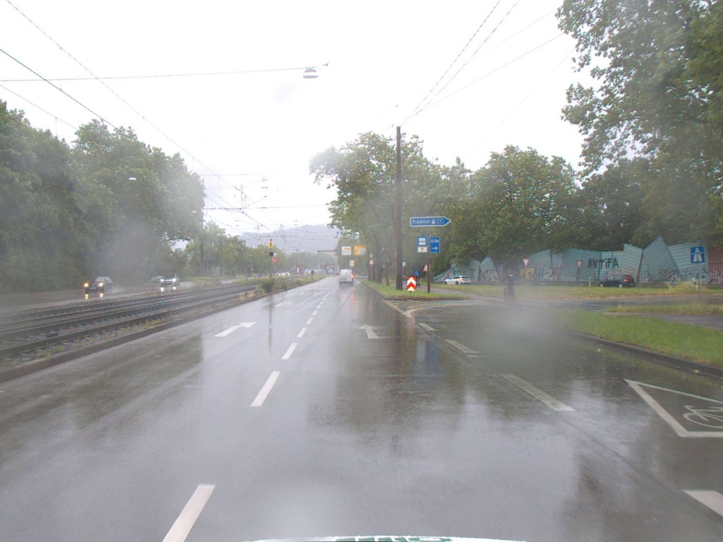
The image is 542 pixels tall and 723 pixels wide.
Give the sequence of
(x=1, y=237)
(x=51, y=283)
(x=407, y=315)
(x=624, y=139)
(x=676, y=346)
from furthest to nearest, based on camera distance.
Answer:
(x=51, y=283) → (x=1, y=237) → (x=407, y=315) → (x=624, y=139) → (x=676, y=346)

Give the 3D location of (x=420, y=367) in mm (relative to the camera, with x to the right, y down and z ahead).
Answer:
(3601, 5655, 44829)

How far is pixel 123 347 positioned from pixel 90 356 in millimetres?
1491

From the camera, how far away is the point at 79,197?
69180mm

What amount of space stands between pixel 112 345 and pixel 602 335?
11.0m

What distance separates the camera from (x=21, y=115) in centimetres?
6262

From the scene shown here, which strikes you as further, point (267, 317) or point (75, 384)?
point (267, 317)

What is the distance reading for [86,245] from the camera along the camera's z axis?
73.9m

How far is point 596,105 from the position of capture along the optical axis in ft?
92.4

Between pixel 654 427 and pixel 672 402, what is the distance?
1.61m

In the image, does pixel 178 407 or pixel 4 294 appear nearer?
pixel 178 407

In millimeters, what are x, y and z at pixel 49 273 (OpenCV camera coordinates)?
(-28155, 181, 65643)

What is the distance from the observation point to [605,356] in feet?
55.3

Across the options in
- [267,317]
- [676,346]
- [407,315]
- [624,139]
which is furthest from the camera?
[267,317]

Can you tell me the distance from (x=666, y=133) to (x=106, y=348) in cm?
2120

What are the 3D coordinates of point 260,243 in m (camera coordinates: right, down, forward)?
(-7.11, -1.88, 51.21)

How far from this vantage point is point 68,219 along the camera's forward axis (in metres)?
66.4

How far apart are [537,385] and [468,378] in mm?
34734

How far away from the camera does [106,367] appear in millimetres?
11352

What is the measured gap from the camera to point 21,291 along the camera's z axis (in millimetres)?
59706

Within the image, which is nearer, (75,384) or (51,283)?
(75,384)

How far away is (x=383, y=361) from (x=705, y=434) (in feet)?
124

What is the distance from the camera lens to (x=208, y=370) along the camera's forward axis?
444 inches
